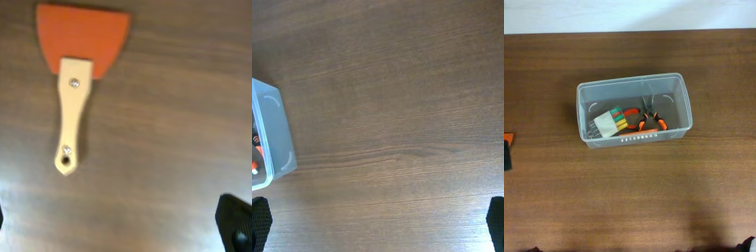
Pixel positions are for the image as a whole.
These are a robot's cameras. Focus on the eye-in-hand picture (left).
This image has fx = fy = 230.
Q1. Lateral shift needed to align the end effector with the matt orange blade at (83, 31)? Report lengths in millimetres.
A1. 28 millimetres left

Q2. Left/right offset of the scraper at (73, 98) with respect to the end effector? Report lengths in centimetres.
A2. 3.9 centimetres left

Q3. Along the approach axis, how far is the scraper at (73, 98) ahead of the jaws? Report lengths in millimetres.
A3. about 166 millimetres

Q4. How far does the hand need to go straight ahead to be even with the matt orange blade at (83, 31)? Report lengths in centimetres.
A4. about 18.9 centimetres

